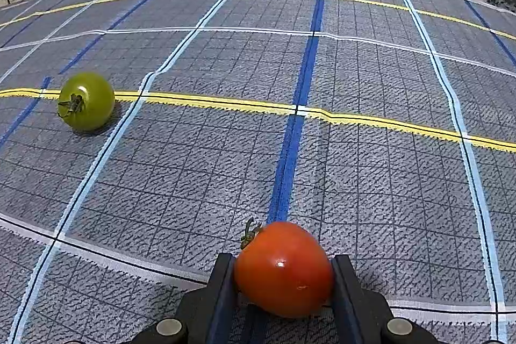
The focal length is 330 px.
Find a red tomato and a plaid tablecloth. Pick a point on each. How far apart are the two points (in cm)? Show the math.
Red tomato: pixel (284, 270), depth ≈ 9.9 cm
Plaid tablecloth: pixel (392, 149), depth ≈ 17.2 cm
Gap in the image plane ≈ 7.4 cm
Depth gap = 17.2 − 9.9 = 7.3 cm
Distance = √(gap in the image plane² + depth gap²) = √(7.4² + 7.3²) = 10.4 cm
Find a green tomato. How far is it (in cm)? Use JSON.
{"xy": [86, 101], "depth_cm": 16.1}
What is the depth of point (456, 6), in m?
0.350
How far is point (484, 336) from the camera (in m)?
0.106
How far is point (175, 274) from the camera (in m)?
0.127
